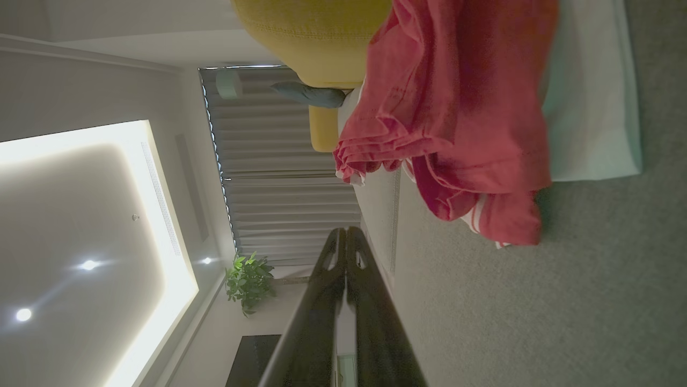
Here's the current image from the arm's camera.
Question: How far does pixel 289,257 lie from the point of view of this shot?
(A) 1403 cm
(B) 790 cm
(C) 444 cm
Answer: C

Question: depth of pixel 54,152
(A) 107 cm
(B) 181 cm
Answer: B

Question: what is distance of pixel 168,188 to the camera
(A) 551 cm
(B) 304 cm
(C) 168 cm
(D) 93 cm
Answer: B

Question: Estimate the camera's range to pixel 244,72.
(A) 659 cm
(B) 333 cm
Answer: B

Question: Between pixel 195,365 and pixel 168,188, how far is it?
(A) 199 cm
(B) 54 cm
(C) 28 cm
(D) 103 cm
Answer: A

